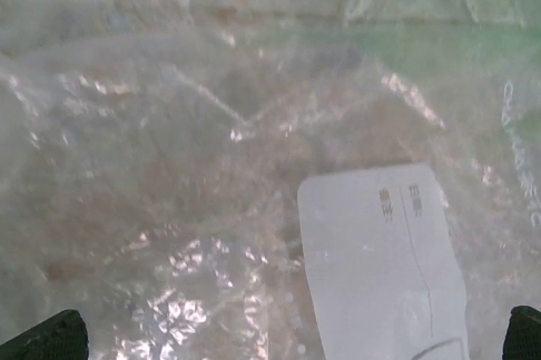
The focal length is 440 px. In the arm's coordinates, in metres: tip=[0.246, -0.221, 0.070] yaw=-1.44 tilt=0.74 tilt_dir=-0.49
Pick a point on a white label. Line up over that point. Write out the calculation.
White label: pixel (389, 296)
Going straight down, the gripper lands at: (210, 293)
Offset right in the image: about 0.077 m
Offset up in the image: about -0.007 m
Image right, in the arm's axes = (cos(yaw), sin(yaw)) = (cos(-1.44), sin(-1.44)) = (0.130, -0.991)
Image up, in the arm's axes = (-sin(yaw), cos(yaw)) = (0.991, 0.130)
Move = offset right * image right + offset up * image up = 0.077 * (0.130, -0.991) + (-0.007) * (0.991, 0.130) = (0.003, -0.077) m
Goal = tip + move = (0.246, -0.221) + (0.003, -0.077) = (0.249, -0.298) m
Distance to move = sqrt(0.003^2 + (-0.077)^2) = 0.077 m
Already lined up (within 0.02 m)? 0.077 >= 0.02, so no
